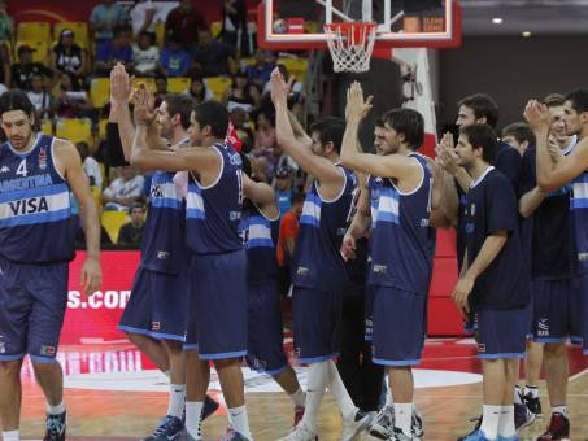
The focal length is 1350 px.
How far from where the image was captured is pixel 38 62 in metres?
23.7

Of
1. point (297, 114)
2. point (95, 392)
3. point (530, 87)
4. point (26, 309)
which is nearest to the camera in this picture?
point (26, 309)

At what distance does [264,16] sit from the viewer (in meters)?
16.3

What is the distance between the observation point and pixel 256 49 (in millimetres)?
23881

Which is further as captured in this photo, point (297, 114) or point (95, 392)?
point (297, 114)

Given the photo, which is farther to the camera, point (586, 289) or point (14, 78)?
point (14, 78)

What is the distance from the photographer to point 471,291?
8842 mm

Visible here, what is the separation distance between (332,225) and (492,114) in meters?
1.37

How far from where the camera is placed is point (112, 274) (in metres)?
17.1

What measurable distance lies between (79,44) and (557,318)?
56.7 ft

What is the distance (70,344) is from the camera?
1654 centimetres

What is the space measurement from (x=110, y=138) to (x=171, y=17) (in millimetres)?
15048

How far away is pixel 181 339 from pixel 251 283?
63 centimetres

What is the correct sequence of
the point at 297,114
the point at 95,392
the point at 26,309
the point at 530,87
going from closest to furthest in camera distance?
the point at 26,309 → the point at 95,392 → the point at 297,114 → the point at 530,87

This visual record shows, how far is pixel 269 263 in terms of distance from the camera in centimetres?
956

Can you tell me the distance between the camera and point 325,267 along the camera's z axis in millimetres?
9358

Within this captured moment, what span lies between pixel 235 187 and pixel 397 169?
1.08 meters

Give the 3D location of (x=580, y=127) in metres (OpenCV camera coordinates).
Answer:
(1.91, -0.62, 8.95)

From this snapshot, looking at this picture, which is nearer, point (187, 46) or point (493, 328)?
point (493, 328)

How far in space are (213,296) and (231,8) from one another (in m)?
16.0

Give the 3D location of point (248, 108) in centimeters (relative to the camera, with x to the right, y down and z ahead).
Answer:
(-73, -180, 2165)

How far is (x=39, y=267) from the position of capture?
8.44 metres

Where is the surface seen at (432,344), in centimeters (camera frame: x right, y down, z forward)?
(165, 147, 1602)
